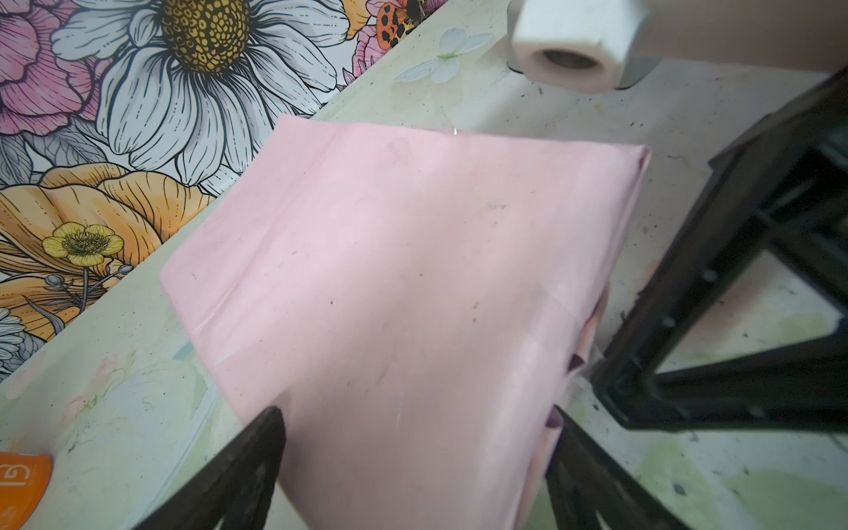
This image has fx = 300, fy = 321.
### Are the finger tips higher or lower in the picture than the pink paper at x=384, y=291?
Lower

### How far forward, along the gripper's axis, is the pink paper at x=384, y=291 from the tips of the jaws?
30 millimetres

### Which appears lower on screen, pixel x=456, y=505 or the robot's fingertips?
Pixel x=456, y=505

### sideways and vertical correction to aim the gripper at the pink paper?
Left by 9 millimetres, up by 28 millimetres

